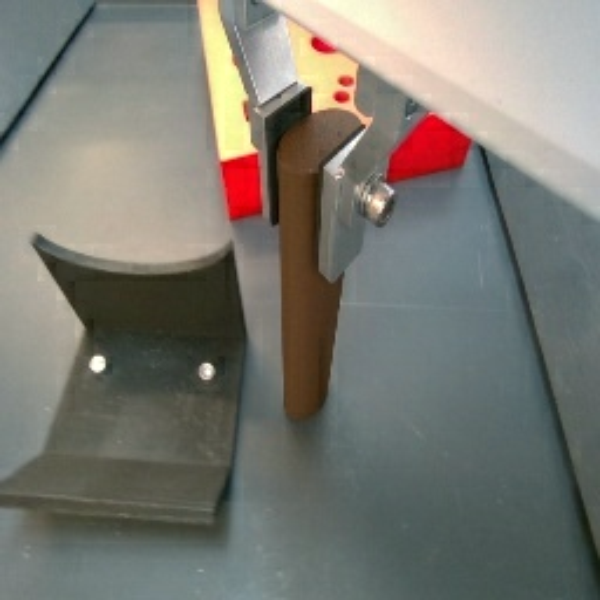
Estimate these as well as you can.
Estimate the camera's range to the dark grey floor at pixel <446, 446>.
Estimated at 231 millimeters.
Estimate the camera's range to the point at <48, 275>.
Estimated at 299 millimeters.
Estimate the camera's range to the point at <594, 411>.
Estimated at 219 millimeters.
